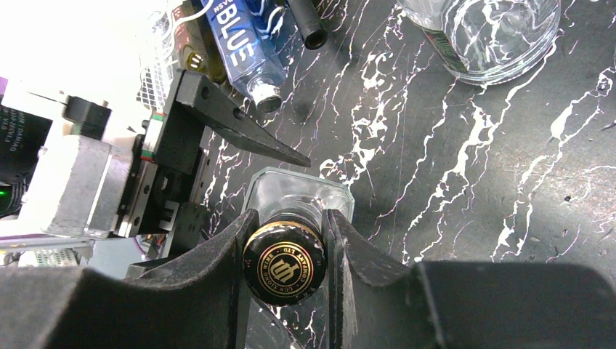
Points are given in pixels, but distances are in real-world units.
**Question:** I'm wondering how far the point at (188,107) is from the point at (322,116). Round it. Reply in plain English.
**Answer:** distance from the point at (322,116) to the point at (188,107) is roughly 22 centimetres

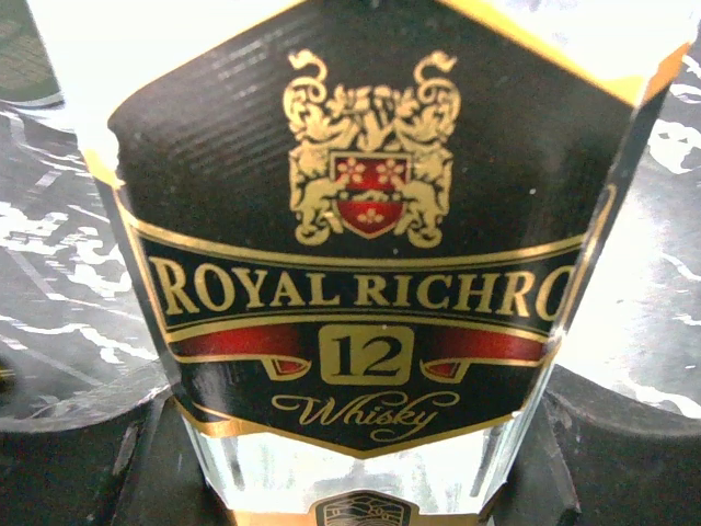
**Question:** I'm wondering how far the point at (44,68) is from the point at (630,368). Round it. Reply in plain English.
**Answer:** distance from the point at (630,368) to the point at (44,68) is roughly 30 centimetres

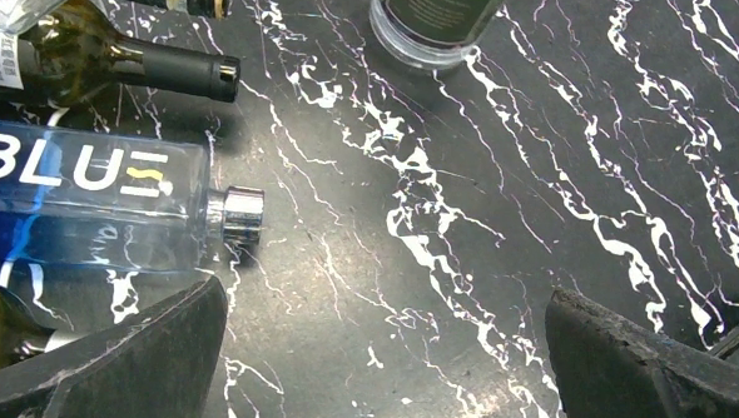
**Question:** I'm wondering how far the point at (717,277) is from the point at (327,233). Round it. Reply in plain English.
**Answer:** distance from the point at (327,233) to the point at (717,277) is roughly 32 centimetres

